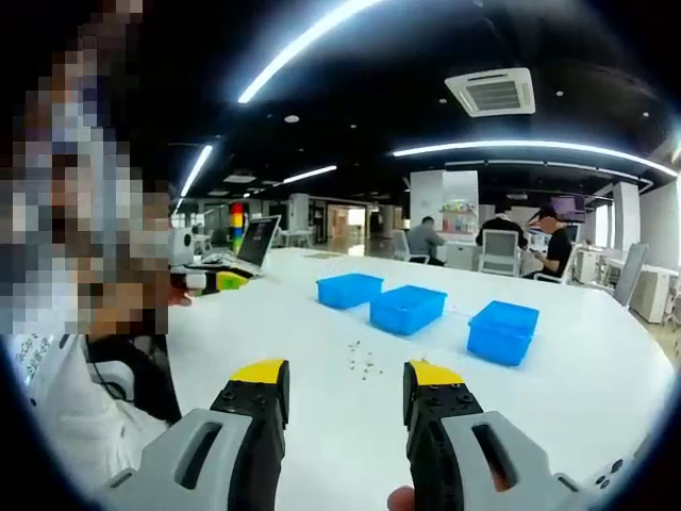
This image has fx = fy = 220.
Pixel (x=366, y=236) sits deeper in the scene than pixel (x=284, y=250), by 2.86 metres.
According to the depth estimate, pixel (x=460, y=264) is 3.01 metres from the camera.
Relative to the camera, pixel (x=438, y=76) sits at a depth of 1.62 metres.
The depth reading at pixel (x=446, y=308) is 0.56 metres.
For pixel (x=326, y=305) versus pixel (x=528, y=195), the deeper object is pixel (x=528, y=195).
